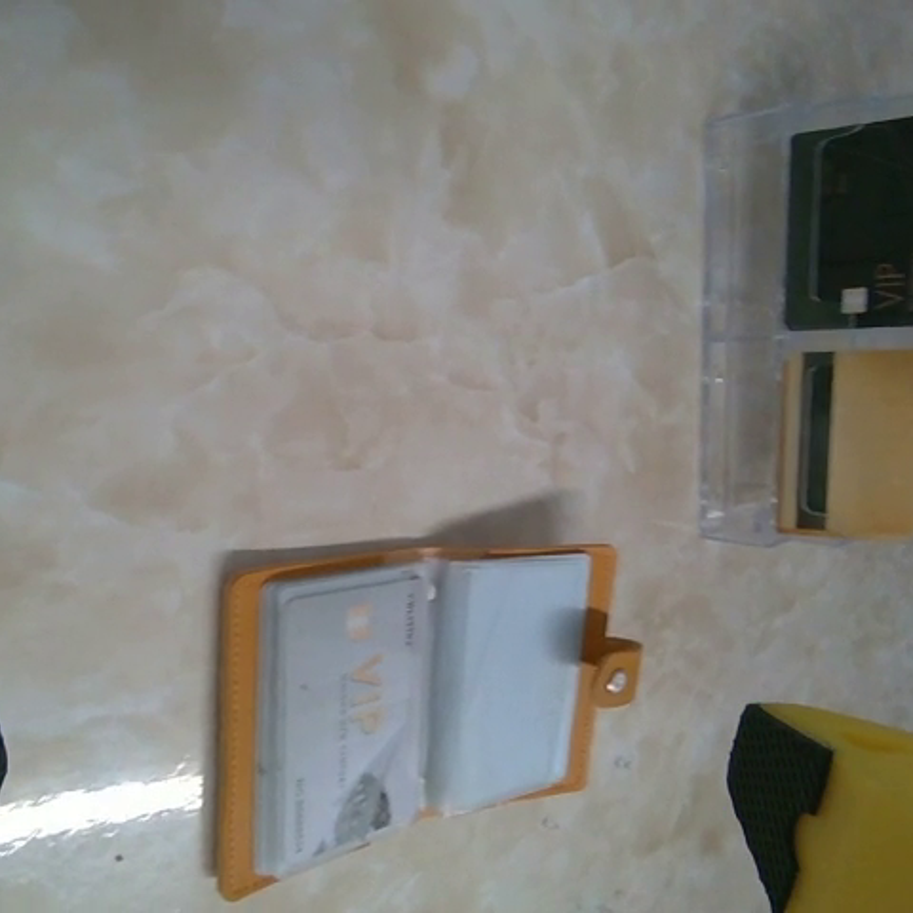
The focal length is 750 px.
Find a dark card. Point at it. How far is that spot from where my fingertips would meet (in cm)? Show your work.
Where the fingertips would meet: pixel (366, 735), depth: about 9.4 cm
Dark card: pixel (860, 191), depth: about 32.4 cm
Forward = object depth - fingertip depth = 32.4 - 9.4 = 23.0 cm
Right of the fingertips: about 21.9 cm
Down from the fingertips: about -15.3 cm
Distance = sqrt(forward^2 + right^2 + down^2) = sqrt(23.0^2 + 21.9^2 + (-15.3)^2) = 35.3 cm
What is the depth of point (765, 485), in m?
0.369
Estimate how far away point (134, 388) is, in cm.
20.2
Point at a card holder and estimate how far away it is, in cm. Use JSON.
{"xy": [497, 683], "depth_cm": 27.6}
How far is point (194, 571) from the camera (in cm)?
21.8
